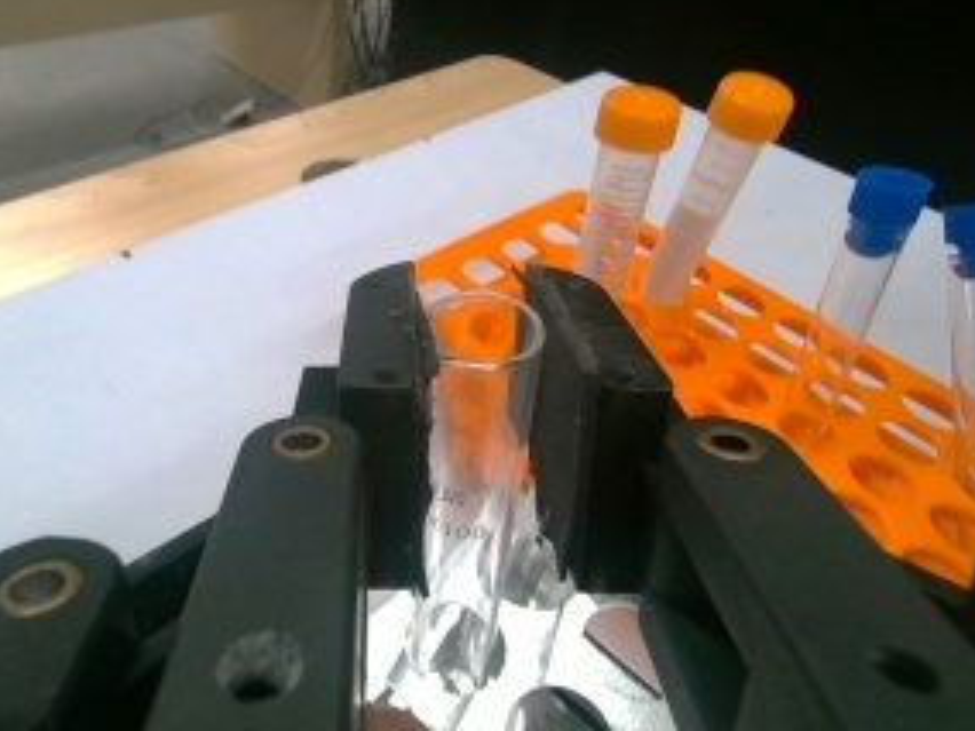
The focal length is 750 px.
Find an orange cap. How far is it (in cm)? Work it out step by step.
Location: (750, 104)
Edge pixels: (719, 90), (784, 122)
Apparent span = sqrt((784 - 719)^2 + (122 - 90)^2) = 72 px
Actual span ≈ 2.0 cm
Distance from the camera = focal length * actual span / apparent span = 750 * 2.0 / 72 = 20.8 cm
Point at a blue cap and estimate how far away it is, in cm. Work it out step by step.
Location: (894, 190)
Edge pixels: (869, 256), (898, 168)
Apparent span = sqrt((898 - 869)^2 + (256 - 168)^2) = 93 px
Actual span ≈ 2.3 cm
Distance from the camera = focal length * actual span / apparent span = 750 * 2.3 / 93 = 18.5 cm
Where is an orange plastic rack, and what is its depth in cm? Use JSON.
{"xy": [726, 344], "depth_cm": 25.2}
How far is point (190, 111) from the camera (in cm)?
193.5
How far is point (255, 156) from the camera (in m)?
0.460
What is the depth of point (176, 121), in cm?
188.7
